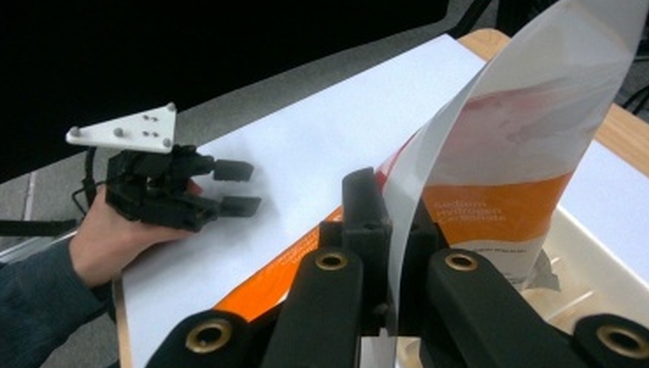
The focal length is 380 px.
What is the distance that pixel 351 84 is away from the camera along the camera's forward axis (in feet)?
1.662

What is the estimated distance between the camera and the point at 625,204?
0.340 metres

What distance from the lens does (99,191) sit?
0.371 m

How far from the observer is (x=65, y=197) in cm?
142.2

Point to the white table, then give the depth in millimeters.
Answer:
(316, 132), 469 millimeters

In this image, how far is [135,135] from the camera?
31.2cm

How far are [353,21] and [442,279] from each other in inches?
54.36

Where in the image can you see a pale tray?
[632, 297]

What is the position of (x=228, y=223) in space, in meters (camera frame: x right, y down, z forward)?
(-0.103, 0.043, 0.415)

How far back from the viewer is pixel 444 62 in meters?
0.499

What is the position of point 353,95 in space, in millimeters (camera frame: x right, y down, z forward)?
(38, -115, 494)

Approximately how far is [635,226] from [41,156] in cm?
144.7

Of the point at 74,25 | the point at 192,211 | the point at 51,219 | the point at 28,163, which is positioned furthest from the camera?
the point at 51,219

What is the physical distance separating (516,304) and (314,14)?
51.67 inches

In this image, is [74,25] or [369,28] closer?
[74,25]

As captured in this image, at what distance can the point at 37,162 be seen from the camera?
3.948ft

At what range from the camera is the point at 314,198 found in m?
0.411

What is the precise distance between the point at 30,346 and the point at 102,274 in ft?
0.298

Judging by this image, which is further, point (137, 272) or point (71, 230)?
point (71, 230)
